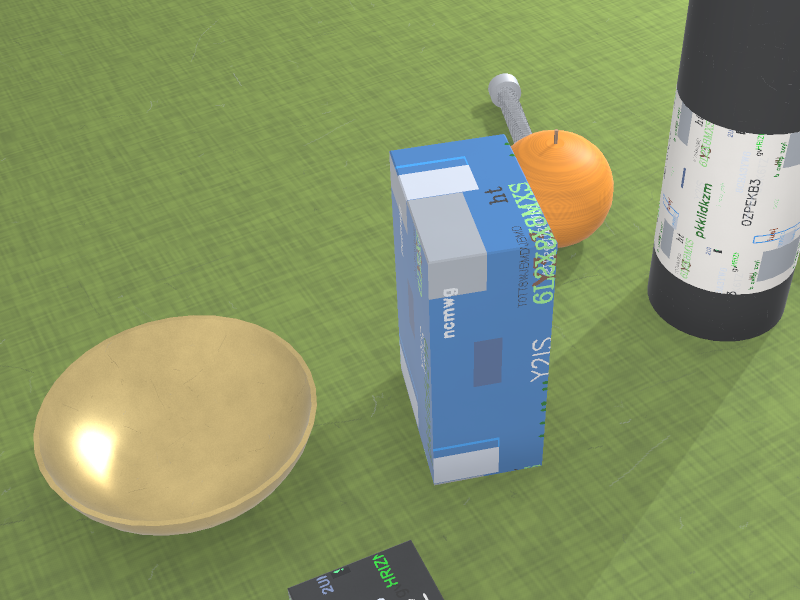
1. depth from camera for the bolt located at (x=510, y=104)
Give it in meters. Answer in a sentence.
I'd estimate 0.884 metres.
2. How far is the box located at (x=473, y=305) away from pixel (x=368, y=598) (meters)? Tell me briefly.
Estimated: 0.149 metres.
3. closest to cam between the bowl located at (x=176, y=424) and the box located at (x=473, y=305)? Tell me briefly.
The box, it seems.
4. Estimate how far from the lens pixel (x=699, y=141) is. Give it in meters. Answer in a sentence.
The depth is 0.627 metres.
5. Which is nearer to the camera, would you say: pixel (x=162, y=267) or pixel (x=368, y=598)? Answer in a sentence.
That's pixel (x=368, y=598).
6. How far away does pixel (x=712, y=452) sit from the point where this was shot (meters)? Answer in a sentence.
It's roughly 0.642 metres from the lens.
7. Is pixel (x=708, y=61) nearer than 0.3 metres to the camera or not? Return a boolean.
False
